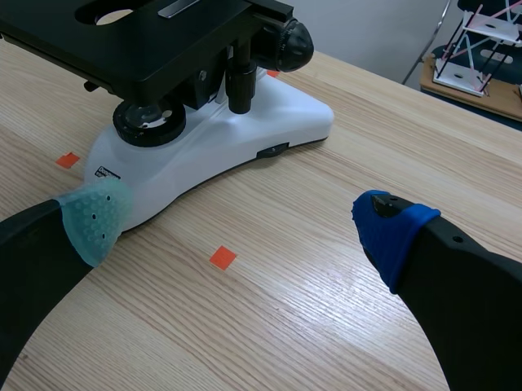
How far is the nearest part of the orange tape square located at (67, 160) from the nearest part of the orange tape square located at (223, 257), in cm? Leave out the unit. 19.5
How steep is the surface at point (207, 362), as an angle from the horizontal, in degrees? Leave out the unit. 0
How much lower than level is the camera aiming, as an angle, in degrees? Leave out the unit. 55
